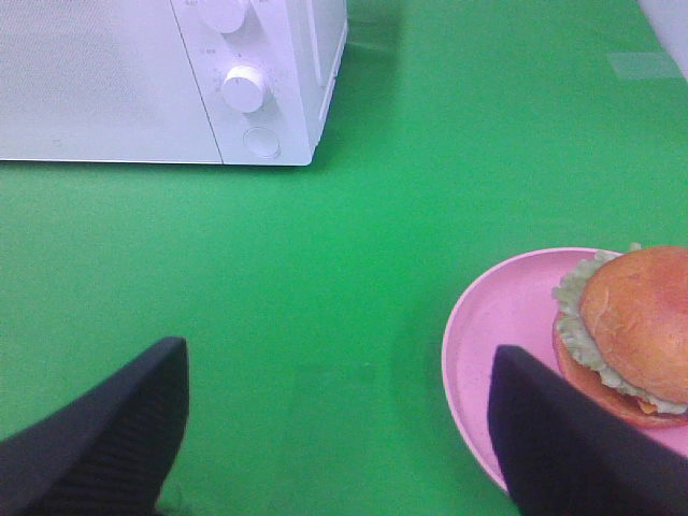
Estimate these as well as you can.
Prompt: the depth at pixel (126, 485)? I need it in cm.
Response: 8.8 cm

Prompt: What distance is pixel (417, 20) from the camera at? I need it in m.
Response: 0.721 m

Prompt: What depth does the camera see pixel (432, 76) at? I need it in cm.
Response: 63.0 cm

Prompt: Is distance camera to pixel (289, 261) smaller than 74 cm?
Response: Yes

